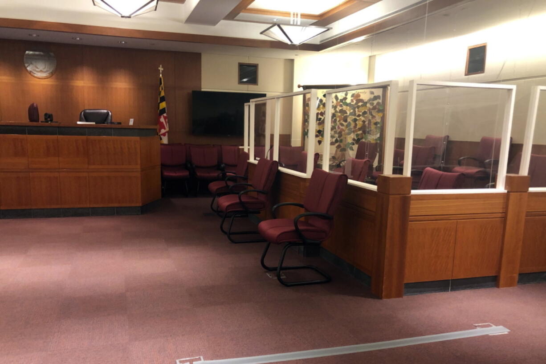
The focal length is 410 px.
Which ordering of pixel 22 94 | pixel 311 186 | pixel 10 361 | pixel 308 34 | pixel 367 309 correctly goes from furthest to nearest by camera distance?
1. pixel 22 94
2. pixel 308 34
3. pixel 311 186
4. pixel 367 309
5. pixel 10 361

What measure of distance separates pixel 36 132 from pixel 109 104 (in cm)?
344

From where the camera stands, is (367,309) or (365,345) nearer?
(365,345)

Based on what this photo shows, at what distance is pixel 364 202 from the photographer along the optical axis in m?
3.66

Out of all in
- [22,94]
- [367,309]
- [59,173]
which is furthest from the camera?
[22,94]

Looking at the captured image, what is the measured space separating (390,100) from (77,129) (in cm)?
473

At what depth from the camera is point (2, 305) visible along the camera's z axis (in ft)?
10.4

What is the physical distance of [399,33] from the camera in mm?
7609

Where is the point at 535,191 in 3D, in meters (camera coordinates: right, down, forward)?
(2.41, 0.09, 3.78)

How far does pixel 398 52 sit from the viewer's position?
8.51 metres

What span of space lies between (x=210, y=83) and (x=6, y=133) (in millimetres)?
4756

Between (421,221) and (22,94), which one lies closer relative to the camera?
(421,221)

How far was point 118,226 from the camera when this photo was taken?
5734 mm

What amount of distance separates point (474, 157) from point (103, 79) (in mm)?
7627

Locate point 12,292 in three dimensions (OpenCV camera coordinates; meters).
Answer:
(-2.17, 0.92, 3.42)

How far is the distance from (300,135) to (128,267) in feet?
7.53

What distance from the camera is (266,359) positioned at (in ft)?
8.30

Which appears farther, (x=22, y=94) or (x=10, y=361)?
(x=22, y=94)

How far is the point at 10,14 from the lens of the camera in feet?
23.9

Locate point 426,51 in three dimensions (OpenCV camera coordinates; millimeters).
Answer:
(2872, -2427, 7672)

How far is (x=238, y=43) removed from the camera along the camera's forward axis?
8.55 meters

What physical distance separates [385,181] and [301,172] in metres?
1.55

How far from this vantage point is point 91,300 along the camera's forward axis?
3.33 meters
